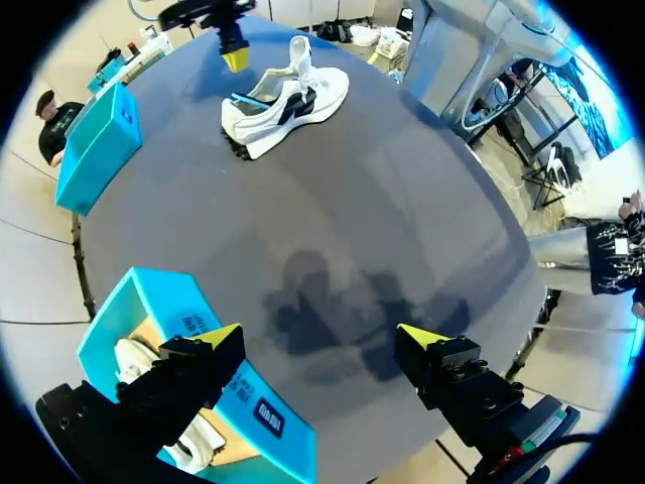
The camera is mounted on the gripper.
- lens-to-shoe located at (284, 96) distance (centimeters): 28.1
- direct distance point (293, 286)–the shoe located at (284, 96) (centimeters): 31.1
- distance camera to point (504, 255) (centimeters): 34.2
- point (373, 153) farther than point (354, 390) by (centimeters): 7.2
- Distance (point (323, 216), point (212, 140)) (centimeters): 29.3
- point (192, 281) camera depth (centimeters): 31.5
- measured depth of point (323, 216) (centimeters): 34.5
